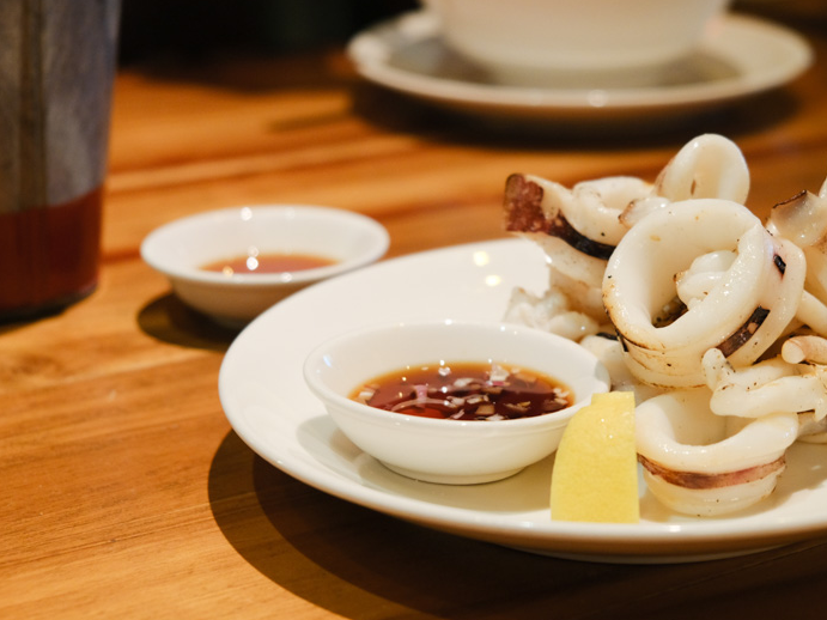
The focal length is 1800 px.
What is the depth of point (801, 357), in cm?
43.7
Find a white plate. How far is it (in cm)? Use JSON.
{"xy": [807, 503], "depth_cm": 43.3}
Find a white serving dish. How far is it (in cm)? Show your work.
Pixel: (438, 433)
Edge pixels: (309, 388), (606, 390)
Size in the image = sqrt((606 - 309)**2 + (390 - 388)**2) = 297 px
Physical size ~ 7.4 cm
Depth = focal length * physical size / size in the image = 1800 * 7.4 / 297 = 44.8 cm
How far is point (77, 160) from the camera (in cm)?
56.0
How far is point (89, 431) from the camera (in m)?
0.494
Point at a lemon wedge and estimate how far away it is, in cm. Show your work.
Pixel: (597, 463)
Edge pixels: (587, 521), (610, 393)
Size in the image = sqrt((610 - 587)**2 + (521 - 393)**2) = 130 px
Physical size ~ 3.0 cm
Depth = focal length * physical size / size in the image = 1800 * 3.0 / 130 = 41.5 cm
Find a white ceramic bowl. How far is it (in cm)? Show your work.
Pixel: (578, 19)
Edge pixels: (442, 26), (725, 8)
Size in the image = sqrt((725 - 442)**2 + (26 - 8)**2) = 284 px
Physical size ~ 12.4 cm
Depth = focal length * physical size / size in the image = 1800 * 12.4 / 284 = 78.6 cm
